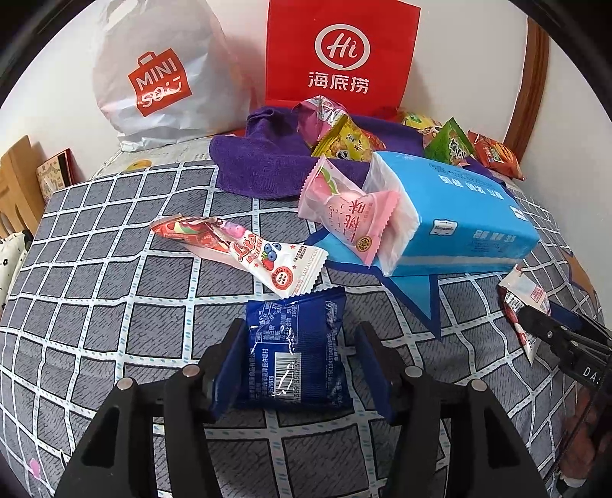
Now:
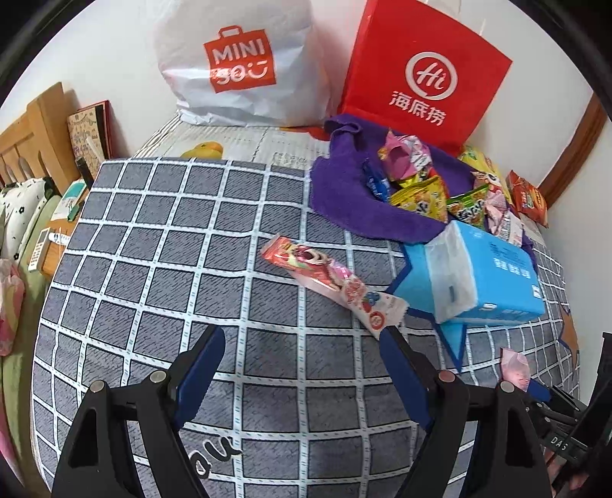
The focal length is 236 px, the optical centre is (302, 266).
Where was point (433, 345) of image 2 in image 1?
[383, 304]
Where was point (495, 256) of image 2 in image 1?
[440, 174]
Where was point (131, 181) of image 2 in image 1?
[71, 202]
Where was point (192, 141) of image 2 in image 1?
[128, 163]
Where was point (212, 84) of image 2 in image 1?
[139, 109]
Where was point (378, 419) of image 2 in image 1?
[299, 414]
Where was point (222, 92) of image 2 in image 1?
[149, 115]
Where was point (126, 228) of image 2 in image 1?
[63, 240]
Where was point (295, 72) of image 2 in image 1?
[206, 79]
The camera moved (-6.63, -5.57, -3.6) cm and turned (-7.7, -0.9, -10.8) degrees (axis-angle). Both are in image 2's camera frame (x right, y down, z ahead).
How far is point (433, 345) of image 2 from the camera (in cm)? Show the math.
Match in image 1: (383, 304)
Lens distortion: too large to triangulate
Estimated depth ≈ 17.7 cm
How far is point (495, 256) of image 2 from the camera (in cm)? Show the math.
Match in image 1: (440, 174)
Lens distortion: too large to triangulate
Estimated depth ≈ 16.7 cm
